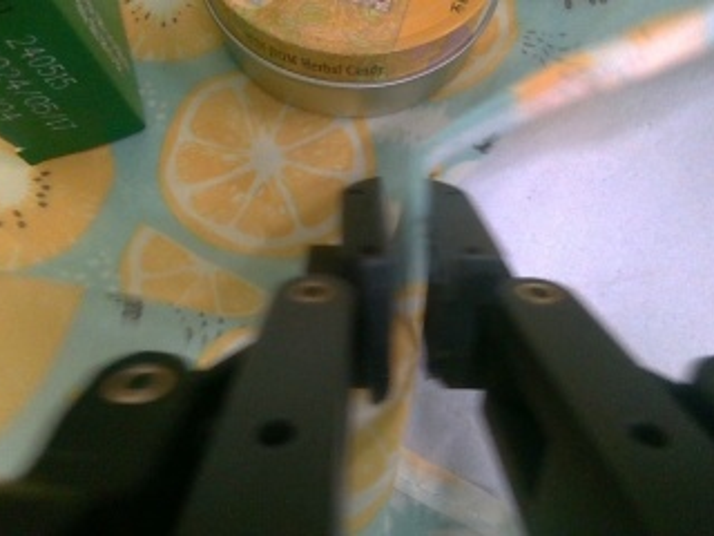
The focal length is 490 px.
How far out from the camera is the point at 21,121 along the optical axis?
10.0cm

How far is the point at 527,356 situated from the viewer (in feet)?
0.213

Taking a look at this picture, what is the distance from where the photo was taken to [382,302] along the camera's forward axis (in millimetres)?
81

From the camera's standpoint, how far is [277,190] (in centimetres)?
11.1

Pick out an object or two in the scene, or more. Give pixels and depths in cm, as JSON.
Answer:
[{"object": "green box", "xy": [27, 68], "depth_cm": 8.9}, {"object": "round metal tin", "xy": [351, 52], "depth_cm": 10.0}]

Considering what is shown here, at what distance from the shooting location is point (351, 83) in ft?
0.350

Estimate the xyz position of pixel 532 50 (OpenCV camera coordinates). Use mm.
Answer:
(46, -57, 125)

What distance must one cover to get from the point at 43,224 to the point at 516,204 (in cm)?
10.9

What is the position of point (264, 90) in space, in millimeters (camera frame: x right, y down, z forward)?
(-22, -43, 117)

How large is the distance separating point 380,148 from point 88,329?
7.1cm

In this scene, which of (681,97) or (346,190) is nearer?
(346,190)

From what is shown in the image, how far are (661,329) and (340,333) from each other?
0.082m

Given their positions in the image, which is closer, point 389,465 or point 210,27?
point 389,465

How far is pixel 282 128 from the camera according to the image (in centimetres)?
11.6

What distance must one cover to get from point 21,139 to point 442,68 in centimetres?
9.4

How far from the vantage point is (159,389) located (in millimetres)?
61

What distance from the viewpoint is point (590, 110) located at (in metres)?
0.121
